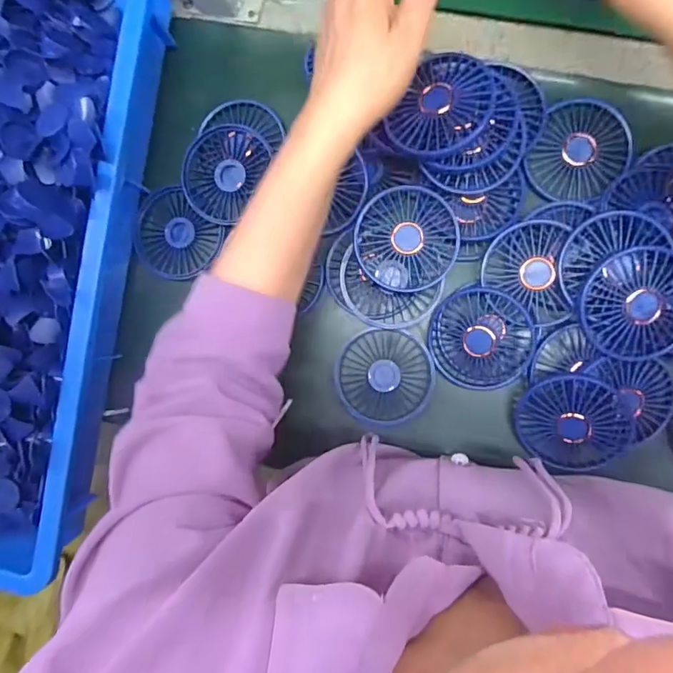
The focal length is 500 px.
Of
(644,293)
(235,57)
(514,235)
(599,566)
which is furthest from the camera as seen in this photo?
(235,57)

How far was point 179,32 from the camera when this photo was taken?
0.472 meters

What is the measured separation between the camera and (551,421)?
42.2 centimetres

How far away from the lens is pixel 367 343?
462 mm

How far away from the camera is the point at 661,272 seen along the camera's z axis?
14.93 inches

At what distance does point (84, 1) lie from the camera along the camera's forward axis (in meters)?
0.455

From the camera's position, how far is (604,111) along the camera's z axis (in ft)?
1.367

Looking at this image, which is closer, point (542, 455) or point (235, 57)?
point (542, 455)

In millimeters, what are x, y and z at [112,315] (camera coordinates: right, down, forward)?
(-205, -19, 459)

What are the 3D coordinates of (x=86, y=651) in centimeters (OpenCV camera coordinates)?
(-9.9, 12.4, 19.7)

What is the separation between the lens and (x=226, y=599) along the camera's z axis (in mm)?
226

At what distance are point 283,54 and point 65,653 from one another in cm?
51.5

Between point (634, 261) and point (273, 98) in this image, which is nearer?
point (634, 261)

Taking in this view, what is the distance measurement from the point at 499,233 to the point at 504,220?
0.042 ft

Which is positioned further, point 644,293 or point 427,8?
point 644,293

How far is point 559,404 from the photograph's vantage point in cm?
41.4

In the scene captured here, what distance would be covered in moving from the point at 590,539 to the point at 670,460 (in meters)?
0.204

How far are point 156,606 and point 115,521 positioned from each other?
0.251ft

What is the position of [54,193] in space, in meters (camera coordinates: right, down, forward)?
(-0.234, -0.118, 0.416)

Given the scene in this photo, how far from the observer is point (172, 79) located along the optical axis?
482 mm

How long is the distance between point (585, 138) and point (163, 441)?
406 millimetres

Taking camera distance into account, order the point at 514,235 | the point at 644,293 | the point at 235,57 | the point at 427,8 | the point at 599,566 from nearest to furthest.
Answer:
the point at 599,566 → the point at 427,8 → the point at 644,293 → the point at 514,235 → the point at 235,57

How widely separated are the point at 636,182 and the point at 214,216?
1.191 ft
